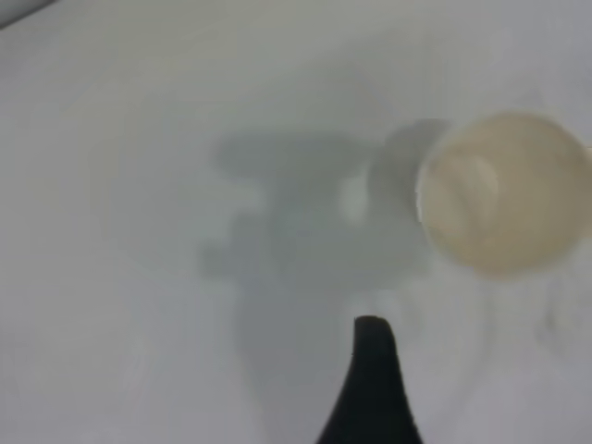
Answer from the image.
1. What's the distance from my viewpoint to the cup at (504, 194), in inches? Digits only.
16.2
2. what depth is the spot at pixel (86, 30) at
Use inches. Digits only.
16.3
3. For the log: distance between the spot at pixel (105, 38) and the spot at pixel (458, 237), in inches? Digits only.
11.5
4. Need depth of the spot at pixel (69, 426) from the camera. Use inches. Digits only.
17.8
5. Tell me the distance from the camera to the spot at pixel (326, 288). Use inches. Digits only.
16.8
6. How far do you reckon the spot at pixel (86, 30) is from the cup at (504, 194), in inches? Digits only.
12.8
